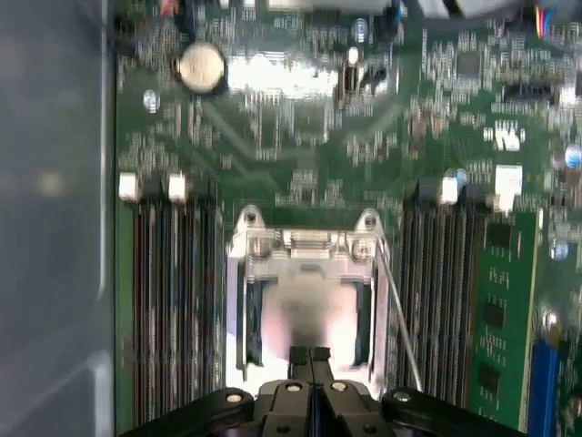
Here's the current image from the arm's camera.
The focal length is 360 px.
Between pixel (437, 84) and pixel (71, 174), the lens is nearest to pixel (71, 174).
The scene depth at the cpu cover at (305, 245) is 6.4 in.
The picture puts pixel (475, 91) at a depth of 6.6 in.
